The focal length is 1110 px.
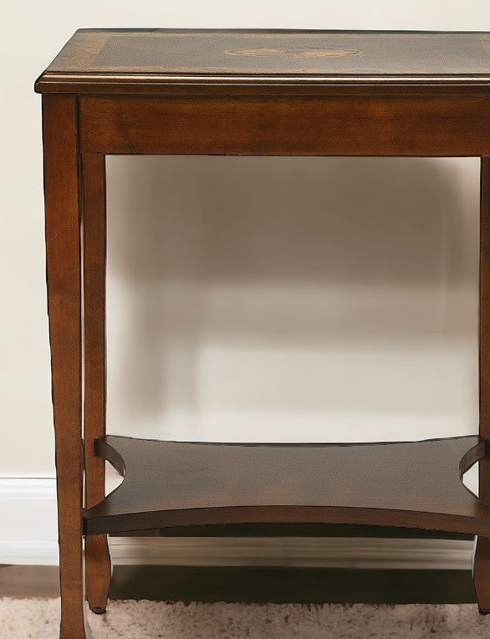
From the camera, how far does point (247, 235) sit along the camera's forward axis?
4.86 feet

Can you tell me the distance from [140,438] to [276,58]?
0.57 m

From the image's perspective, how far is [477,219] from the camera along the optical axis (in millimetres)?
1455

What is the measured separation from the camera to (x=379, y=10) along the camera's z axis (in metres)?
1.42

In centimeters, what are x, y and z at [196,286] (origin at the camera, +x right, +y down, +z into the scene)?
(-7, -4, 150)

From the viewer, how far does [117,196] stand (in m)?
1.48

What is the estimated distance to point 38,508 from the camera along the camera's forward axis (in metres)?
1.60

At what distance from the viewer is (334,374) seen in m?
1.52

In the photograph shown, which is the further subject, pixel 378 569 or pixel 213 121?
pixel 378 569

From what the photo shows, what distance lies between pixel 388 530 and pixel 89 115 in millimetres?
763

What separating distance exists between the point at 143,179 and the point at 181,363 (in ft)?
0.84

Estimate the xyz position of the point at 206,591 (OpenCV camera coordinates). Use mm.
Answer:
(-52, 366, 1502)

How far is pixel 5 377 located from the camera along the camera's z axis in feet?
5.19

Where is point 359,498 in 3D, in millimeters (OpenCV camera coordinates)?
(126, 196, 1218)

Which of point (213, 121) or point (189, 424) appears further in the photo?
point (189, 424)

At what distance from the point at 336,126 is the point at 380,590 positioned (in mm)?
700

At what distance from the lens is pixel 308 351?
59.7 inches

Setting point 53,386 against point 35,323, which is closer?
point 53,386

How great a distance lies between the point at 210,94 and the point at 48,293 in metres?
0.26

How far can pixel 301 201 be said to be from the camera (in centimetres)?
147

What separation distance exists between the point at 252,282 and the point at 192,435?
0.77ft
